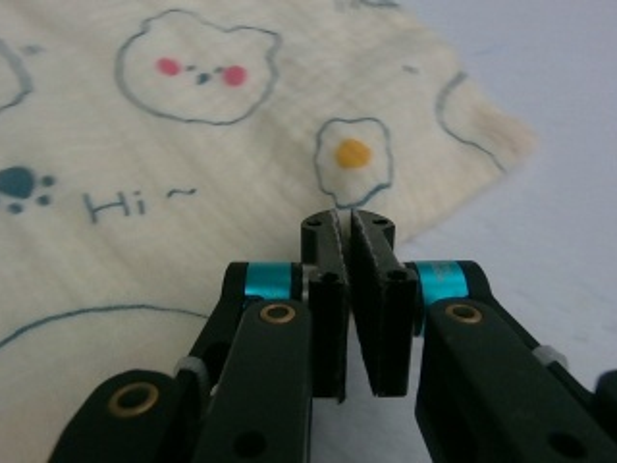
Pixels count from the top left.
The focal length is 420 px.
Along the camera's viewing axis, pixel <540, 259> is 131 millimeters out.
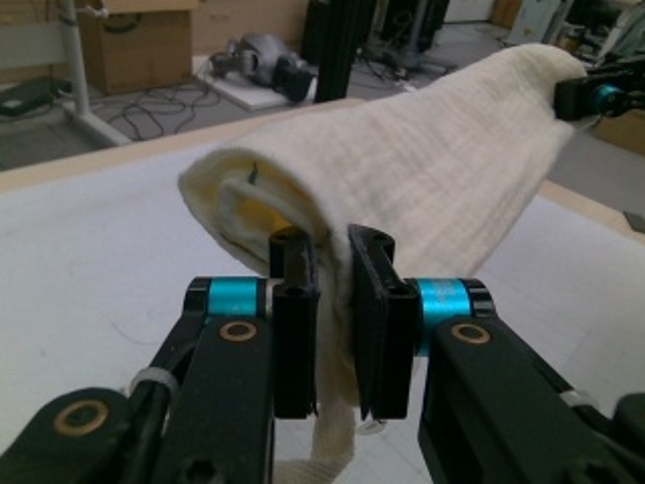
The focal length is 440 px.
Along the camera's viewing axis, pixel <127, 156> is 458 millimeters out.
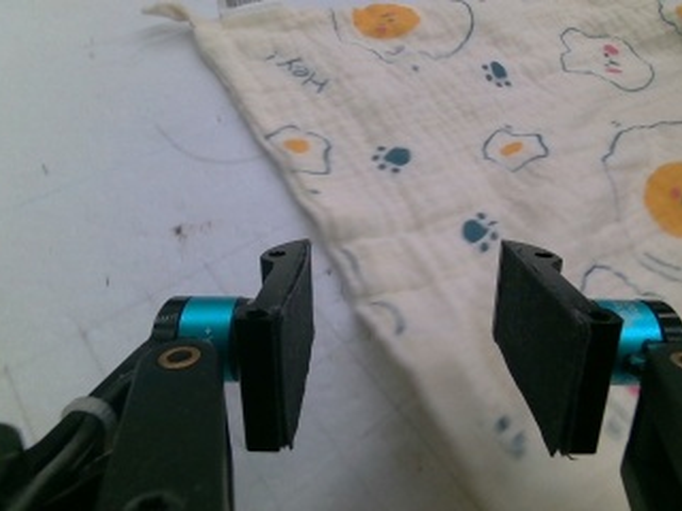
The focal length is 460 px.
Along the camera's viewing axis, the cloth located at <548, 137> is 206 millimeters out.
